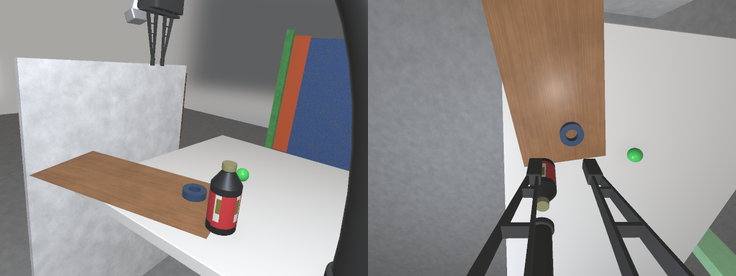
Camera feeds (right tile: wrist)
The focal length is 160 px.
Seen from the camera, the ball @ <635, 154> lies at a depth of 1.4 ft.
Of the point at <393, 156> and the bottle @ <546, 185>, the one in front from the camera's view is the bottle @ <546, 185>.
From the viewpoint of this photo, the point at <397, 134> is 4.3 ft away.
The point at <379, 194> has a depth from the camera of 5.1 ft.
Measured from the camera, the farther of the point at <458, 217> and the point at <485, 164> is the point at <458, 217>.
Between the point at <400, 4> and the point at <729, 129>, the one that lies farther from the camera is the point at <400, 4>.
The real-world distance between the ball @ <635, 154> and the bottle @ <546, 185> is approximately 0.8 ft.
